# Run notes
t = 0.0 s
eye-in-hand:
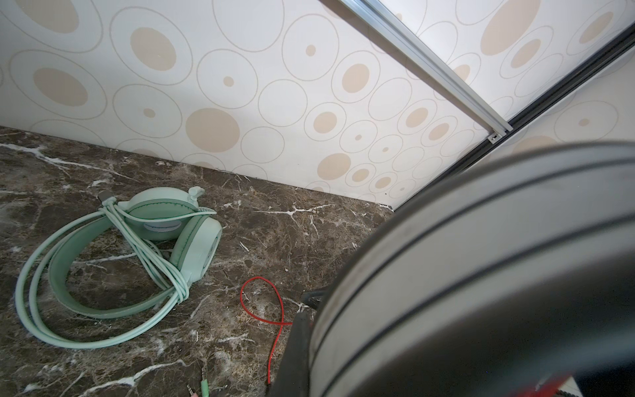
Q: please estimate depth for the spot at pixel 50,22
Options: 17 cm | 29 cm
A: 29 cm
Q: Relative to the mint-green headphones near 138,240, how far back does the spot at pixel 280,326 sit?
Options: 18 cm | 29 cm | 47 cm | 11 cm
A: 11 cm
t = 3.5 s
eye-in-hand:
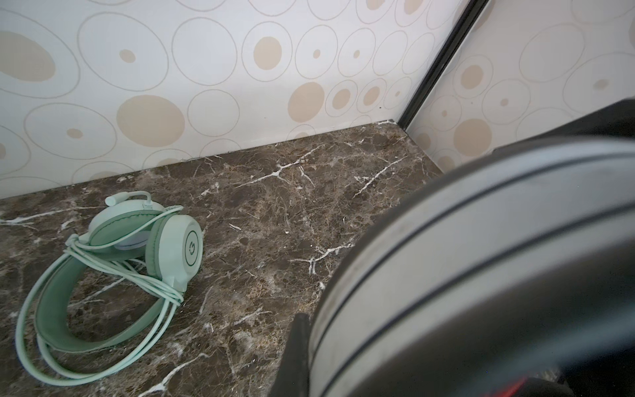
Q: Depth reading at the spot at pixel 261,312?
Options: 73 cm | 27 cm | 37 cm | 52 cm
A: 37 cm
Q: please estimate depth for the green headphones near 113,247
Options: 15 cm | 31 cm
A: 31 cm
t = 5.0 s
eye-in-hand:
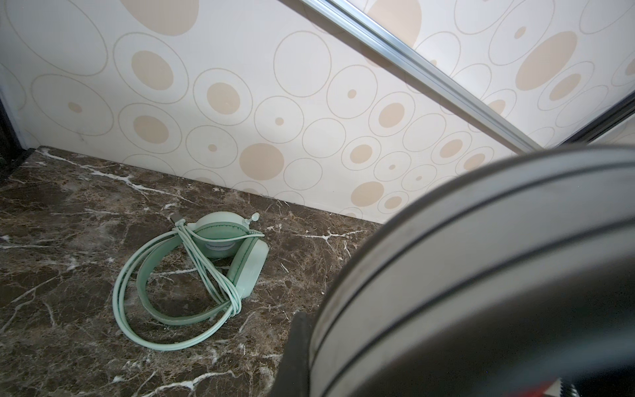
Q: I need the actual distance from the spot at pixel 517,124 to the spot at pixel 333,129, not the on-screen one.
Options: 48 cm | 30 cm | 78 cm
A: 48 cm
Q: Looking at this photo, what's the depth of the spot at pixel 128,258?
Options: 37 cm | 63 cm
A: 37 cm
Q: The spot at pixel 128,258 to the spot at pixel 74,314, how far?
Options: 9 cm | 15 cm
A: 9 cm
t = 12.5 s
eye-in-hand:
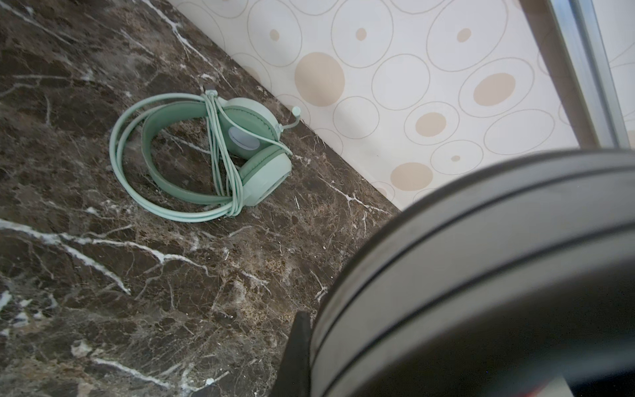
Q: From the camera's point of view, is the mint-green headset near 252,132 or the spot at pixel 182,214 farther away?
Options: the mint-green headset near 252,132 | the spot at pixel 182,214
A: the mint-green headset near 252,132
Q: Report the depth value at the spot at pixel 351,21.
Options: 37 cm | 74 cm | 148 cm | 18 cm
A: 37 cm
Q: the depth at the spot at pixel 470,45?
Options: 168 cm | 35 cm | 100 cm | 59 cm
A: 35 cm
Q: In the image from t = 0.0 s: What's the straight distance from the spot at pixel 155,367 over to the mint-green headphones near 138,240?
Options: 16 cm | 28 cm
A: 16 cm
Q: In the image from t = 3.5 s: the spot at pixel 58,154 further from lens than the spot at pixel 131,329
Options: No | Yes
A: Yes
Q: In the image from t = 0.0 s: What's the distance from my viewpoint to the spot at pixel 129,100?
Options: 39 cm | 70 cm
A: 39 cm
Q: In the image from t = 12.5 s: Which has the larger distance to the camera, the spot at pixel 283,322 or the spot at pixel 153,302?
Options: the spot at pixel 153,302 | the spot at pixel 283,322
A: the spot at pixel 283,322
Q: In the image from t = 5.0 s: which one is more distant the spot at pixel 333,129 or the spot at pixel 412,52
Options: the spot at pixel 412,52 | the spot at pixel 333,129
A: the spot at pixel 333,129
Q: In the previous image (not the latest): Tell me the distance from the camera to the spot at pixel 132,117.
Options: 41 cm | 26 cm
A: 41 cm
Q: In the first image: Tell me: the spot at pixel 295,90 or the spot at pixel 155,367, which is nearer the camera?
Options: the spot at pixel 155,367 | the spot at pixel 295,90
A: the spot at pixel 155,367
